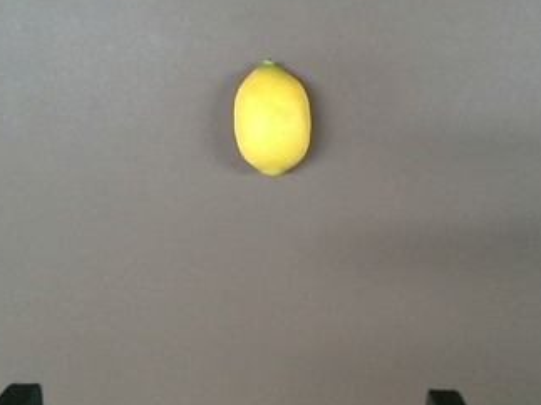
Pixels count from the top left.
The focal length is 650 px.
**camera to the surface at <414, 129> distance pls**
approximately 56.2 cm

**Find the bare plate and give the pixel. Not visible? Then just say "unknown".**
unknown

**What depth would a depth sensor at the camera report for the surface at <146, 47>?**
approximately 55.2 cm

